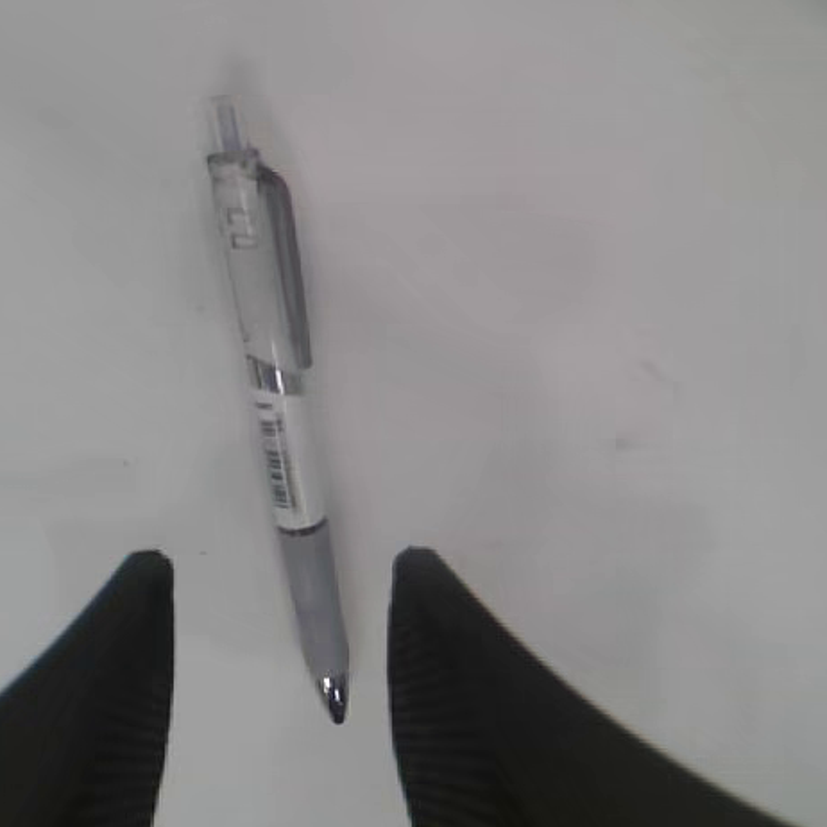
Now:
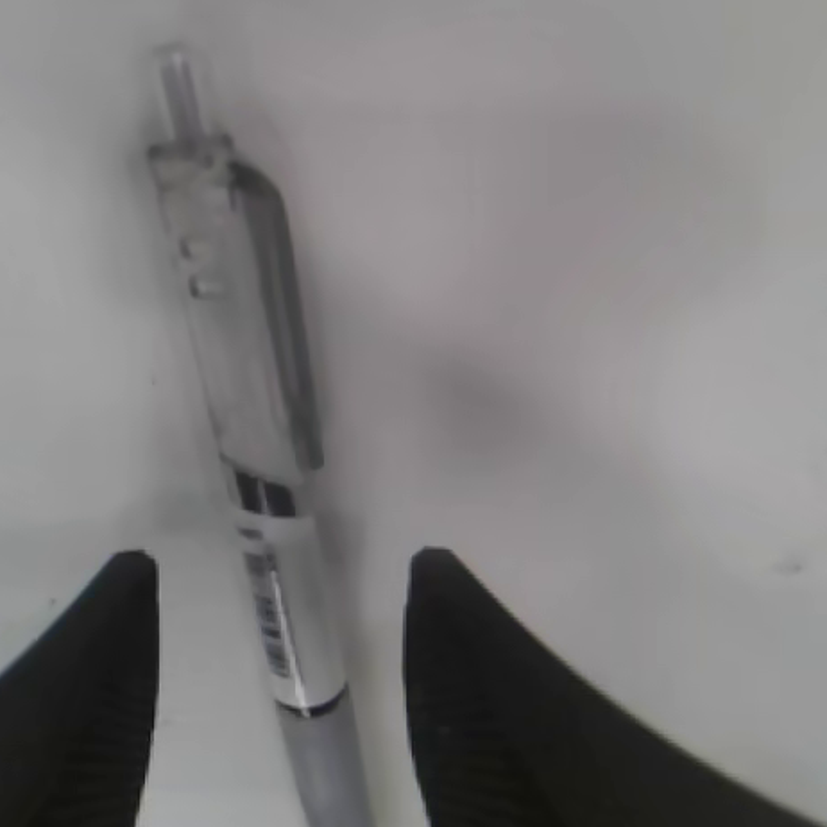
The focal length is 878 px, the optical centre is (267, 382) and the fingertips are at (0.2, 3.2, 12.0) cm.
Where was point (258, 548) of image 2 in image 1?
[270, 416]
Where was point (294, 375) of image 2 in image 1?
[294, 304]
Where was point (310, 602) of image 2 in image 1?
[305, 454]
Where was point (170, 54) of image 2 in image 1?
[222, 100]
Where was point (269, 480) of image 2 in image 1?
[278, 369]
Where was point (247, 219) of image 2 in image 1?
[267, 201]
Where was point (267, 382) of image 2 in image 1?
[279, 305]
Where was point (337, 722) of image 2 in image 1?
[319, 542]
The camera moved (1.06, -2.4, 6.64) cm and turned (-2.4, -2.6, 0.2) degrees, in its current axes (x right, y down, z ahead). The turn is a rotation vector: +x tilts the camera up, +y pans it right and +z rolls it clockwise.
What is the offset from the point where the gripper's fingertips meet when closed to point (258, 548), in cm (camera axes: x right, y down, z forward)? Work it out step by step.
Match in image 1: (270, 416)
Lens distortion: small
Without the rotation = (270, 416) rotated by (2.4, 2.6, -0.2) degrees = (310, 379)
Shift in y = 379 - 548 = -169 px
Pixels from centre = 379 - 382 = -3 px
Depth = (focal length × move down - pixels from centre × move ahead) / shift = (878 × (-2.4) - (-3) × 6.64) / (-169) = (-2107.2 - (-19.92)) / (-169) = -2087.28 / (-169) = 12.4 cm
Right of the camera = (x - centre x) × depth / focal length = (258 - 267) × 12.4 / 878 = -0.1 cm
Down from the camera = (y - centre y) × depth / focal length = (548 - 382) × 12.4 / 878 = 2.3 cm
Offset = (right, down, depth) - fingertips = (-0.1, 2.3, 12.4) - (0.2, 3.2, 12.0) = (-0.3, -0.9, 0.4) cm
If I closed now, would that point be between the fingertips? maybe
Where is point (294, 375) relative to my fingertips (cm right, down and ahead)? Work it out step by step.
Match in image 1: (294, 304)
Lens distortion: small
Without the rotation = (294, 304) rotated by (2.4, 2.6, -0.2) degrees = (334, 266)
Shift in y = 266 - 375 = -109 px
Pixels from centre = 266 - 382 = -116 px
Depth = (focal length × move down - pixels from centre × move ahead) / shift = (878 × (-2.4) - (-116) × 6.64) / (-109) = (-2107.2 - (-770.24)) / (-109) = -1336.96 / (-109) = 12.3 cm
Right of the camera = (x - centre x) × depth / focal length = (294 - 267) × 12.3 / 878 = 0.4 cm
Down from the camera = (y - centre y) × depth / focal length = (375 - 382) × 12.3 / 878 = -0.1 cm
Offset = (right, down, depth) - fingertips = (0.4, -0.1, 12.3) - (0.2, 3.2, 12.0) = (0.2, -3.3, 0.3) cm
If I closed now, would that point be between the fingertips? no
